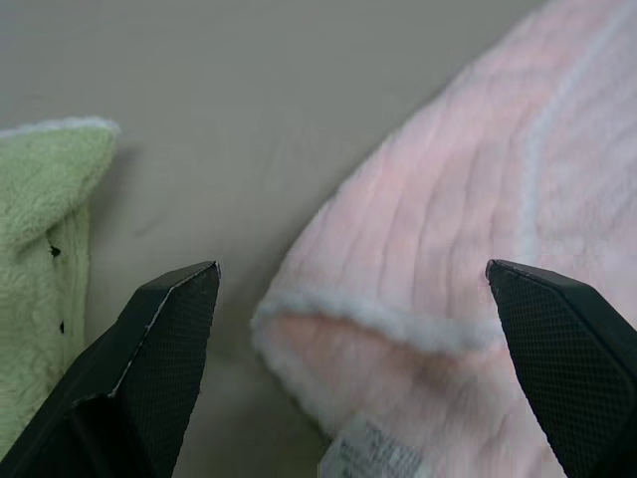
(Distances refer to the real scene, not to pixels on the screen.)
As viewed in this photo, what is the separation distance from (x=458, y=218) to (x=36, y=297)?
0.151 metres

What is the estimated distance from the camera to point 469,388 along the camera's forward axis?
0.406 feet

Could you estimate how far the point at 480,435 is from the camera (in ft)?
0.380

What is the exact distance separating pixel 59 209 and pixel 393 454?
142mm

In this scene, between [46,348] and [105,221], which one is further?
[105,221]

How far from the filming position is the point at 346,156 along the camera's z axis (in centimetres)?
18.8

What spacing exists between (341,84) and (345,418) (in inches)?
6.98

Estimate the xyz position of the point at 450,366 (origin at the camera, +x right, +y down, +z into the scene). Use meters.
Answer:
(0.043, 0.041, 0.128)

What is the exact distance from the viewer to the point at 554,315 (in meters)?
0.075

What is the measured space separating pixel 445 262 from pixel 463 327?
25 mm

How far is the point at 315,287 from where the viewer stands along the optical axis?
14.6cm

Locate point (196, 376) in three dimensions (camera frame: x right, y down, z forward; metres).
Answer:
(-0.027, 0.030, 0.086)

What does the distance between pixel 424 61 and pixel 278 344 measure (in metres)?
0.185

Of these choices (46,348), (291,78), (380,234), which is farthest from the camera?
(291,78)

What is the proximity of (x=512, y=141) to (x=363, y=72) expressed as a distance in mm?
98

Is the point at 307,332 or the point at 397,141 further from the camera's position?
the point at 397,141

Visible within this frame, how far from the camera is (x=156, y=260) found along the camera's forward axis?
16.4cm

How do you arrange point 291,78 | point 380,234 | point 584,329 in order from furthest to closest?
point 291,78 → point 380,234 → point 584,329

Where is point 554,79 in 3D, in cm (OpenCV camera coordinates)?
(11.8, -8.1, 19.5)

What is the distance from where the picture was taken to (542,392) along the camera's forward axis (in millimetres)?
78

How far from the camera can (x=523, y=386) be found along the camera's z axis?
0.087 metres

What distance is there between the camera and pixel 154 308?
7.1 cm

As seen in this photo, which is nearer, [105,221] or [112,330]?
[112,330]
